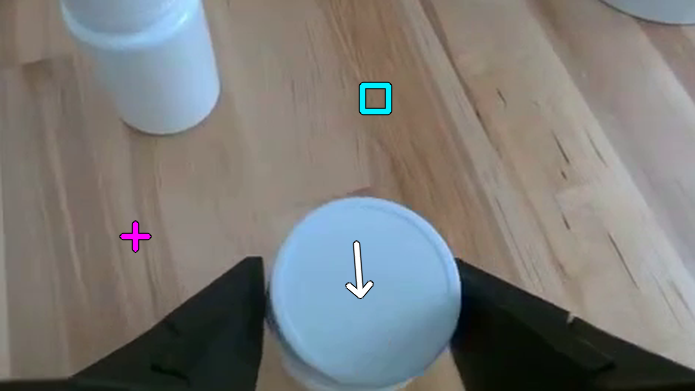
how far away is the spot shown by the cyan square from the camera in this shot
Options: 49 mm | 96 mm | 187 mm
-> 187 mm
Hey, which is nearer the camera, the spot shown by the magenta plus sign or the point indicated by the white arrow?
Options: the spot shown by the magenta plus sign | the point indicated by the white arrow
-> the point indicated by the white arrow
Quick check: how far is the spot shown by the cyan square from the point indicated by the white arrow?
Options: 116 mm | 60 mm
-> 116 mm
